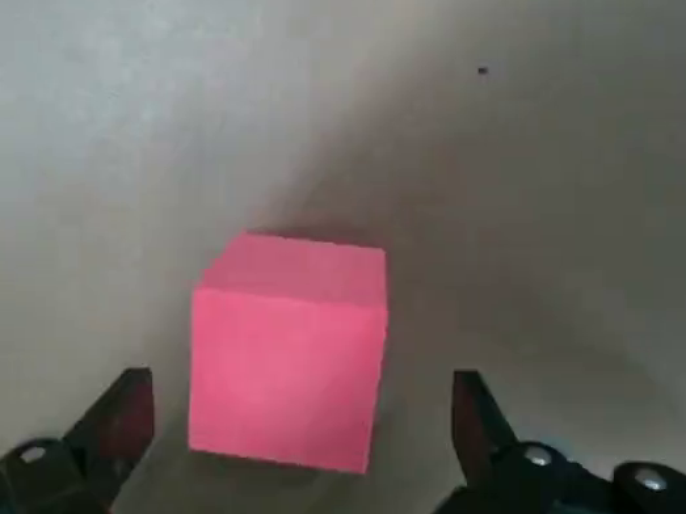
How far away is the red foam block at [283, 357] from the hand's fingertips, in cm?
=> That's about 1.5 centimetres.
